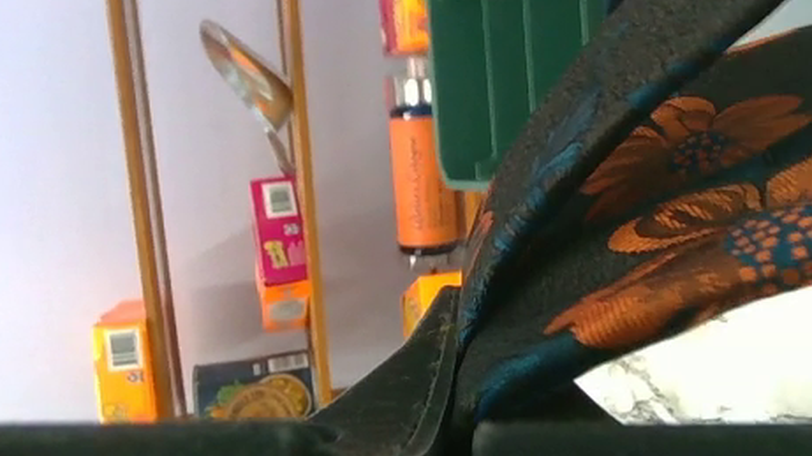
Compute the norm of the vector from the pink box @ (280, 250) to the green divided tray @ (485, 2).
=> 33.7 centimetres.
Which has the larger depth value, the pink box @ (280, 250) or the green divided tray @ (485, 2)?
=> The pink box.
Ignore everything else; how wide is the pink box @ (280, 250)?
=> 4.3 centimetres.
